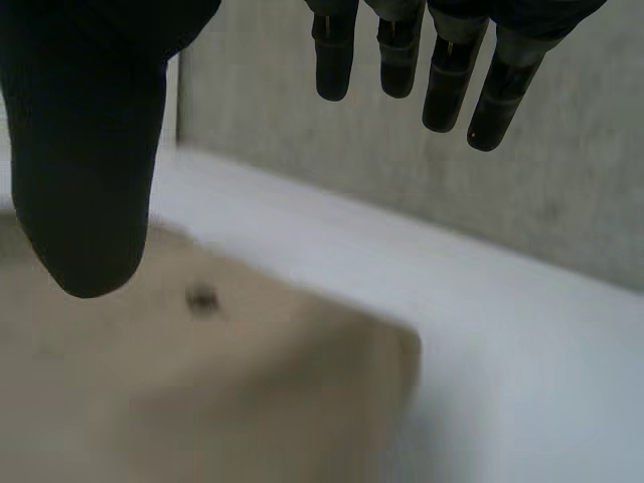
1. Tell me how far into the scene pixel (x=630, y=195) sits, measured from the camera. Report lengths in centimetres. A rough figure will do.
Its depth is about 51 cm.
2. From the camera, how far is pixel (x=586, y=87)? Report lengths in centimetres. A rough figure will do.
Estimated at 50 cm.
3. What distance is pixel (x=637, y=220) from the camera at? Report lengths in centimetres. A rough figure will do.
Close to 51 cm.
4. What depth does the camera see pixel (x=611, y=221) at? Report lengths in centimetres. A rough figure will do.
The depth is 53 cm.
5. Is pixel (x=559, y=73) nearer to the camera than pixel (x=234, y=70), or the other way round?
Going with pixel (x=559, y=73).
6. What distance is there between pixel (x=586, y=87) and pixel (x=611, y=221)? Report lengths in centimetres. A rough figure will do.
Somewhere around 18 cm.
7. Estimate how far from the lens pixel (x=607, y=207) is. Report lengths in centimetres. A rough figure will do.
Pixel (x=607, y=207) sits about 53 cm away.
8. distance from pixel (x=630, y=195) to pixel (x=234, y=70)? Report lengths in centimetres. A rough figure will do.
They're about 69 cm apart.
